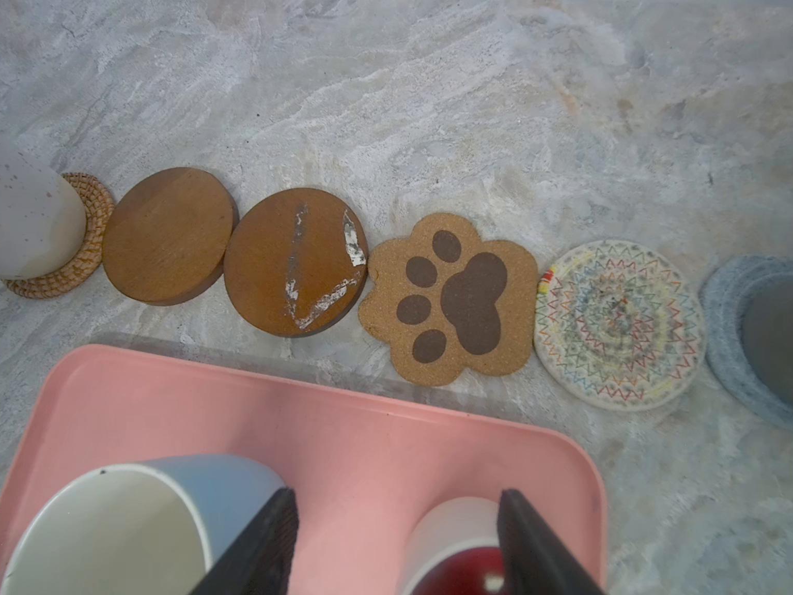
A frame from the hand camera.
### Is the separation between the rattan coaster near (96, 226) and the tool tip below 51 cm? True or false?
True

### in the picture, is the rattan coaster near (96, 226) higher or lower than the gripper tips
Higher

